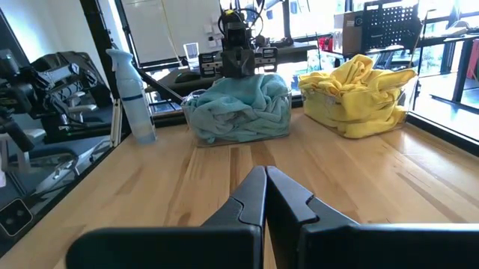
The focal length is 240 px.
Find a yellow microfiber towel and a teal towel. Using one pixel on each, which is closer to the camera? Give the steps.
Yellow microfiber towel: at (352, 94), depth ≈ 48.2 cm
Teal towel: at (240, 112), depth ≈ 53.6 cm
Depths: 48.2 < 53.6
Answer: yellow microfiber towel
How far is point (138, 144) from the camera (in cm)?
65.3
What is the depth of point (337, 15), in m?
2.322
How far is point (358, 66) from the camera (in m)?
0.538
